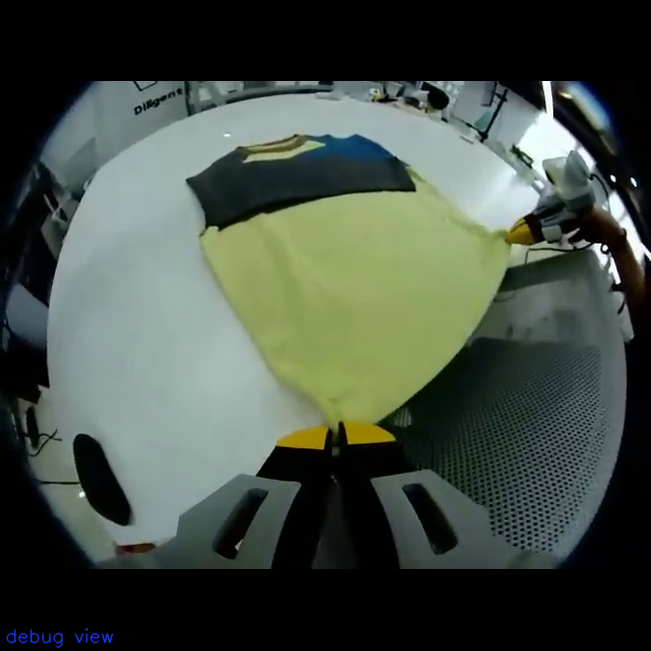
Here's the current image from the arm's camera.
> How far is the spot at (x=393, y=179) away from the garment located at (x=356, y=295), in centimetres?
23.2
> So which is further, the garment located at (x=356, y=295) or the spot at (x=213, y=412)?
garment located at (x=356, y=295)
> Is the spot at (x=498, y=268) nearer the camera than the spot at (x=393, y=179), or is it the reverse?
spot at (x=498, y=268)
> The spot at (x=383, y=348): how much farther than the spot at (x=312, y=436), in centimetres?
6.5
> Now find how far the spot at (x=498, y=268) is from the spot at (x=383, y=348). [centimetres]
21.3
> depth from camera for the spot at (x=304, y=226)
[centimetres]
20.5
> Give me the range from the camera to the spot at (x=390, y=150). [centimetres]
33.3
